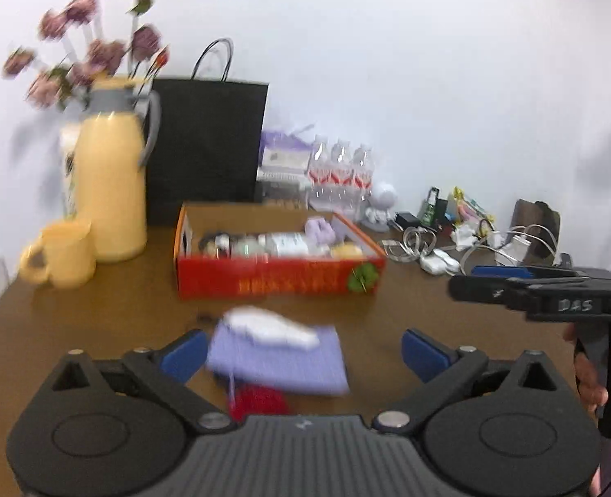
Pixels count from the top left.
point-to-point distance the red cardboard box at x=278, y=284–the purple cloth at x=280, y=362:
15.7 cm
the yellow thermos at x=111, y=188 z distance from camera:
41.4 cm
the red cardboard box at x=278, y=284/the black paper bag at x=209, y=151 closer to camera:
the red cardboard box
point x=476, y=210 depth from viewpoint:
92.1 cm
